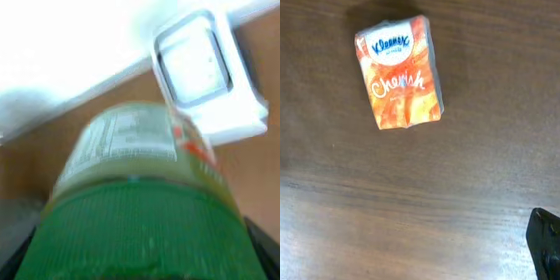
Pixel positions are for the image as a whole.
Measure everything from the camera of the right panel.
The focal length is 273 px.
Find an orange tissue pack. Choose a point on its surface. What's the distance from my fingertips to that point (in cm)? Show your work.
Where the fingertips would meet: pixel (393, 226), depth ≈ 9.5 cm
Orange tissue pack: pixel (400, 73), depth ≈ 19.7 cm
Forward = object depth − fingertip depth = 19.7 − 9.5 = 10.2 cm
Right of the fingertips ≈ 0.4 cm
Down from the fingertips ≈ -7.4 cm
Distance = √(forward² + right² + down²) = √(10.2² + 0.4² + (-7.4)²) = 12.6 cm
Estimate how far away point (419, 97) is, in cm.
19.9
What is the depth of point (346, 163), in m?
0.26
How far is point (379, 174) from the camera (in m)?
0.26
